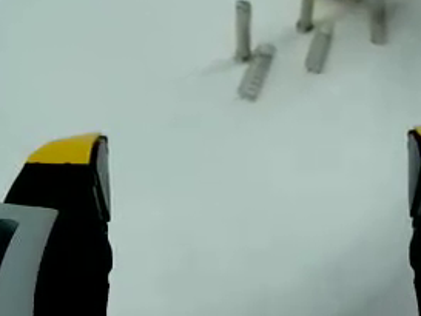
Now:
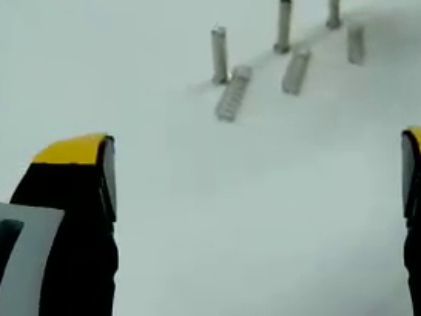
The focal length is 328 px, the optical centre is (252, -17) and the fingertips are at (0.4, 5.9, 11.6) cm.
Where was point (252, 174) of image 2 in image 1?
[273, 156]
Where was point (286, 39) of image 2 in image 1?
[309, 17]
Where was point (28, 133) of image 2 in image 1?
[36, 117]
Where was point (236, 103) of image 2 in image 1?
[259, 82]
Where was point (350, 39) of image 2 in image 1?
[373, 19]
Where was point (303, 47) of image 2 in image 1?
[325, 25]
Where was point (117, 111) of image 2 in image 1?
[129, 93]
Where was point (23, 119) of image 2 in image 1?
[32, 102]
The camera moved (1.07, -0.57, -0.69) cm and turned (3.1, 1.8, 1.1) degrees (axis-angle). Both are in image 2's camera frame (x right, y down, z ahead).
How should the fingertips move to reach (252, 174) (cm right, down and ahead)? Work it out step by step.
Match in image 1: (273, 156)
Lens distortion: too large to triangulate
Depth ~ 20.3 cm
Right of the camera ~ 0.0 cm
Down from the camera ~ 13.5 cm
From the fingertips = (right, down, depth) - fingertips = (0.0, 13.5, 20.3) - (0.4, 5.9, 11.6) = (-0.4, 7.6, 8.7) cm
Between the fingers? no
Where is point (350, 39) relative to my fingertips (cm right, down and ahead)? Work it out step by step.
Match in image 1: (373, 19)
Lens distortion: too large to triangulate
Depth ~ 32.0 cm
Right of the camera ~ 10.1 cm
Down from the camera ~ 5.7 cm
From the fingertips = (right, down, depth) - fingertips = (10.1, 5.7, 32.0) - (0.4, 5.9, 11.6) = (9.7, -0.2, 20.4) cm
Between the fingers? no
